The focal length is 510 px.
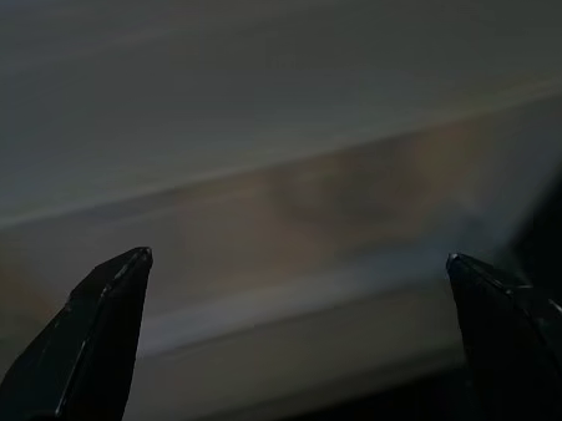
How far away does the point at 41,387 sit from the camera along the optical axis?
0.066m

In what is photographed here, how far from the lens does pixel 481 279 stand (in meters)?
0.095

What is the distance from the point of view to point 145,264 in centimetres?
10.5

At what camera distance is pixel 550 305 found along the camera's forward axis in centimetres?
8.4

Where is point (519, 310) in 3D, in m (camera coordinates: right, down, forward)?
(0.038, 0.016, 0.083)

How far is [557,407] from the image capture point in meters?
0.072

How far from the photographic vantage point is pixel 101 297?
0.271 feet

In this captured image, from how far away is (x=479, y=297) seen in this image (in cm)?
9.6

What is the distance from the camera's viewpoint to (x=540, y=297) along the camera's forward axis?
8.7 cm

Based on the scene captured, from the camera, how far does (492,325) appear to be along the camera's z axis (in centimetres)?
9.1
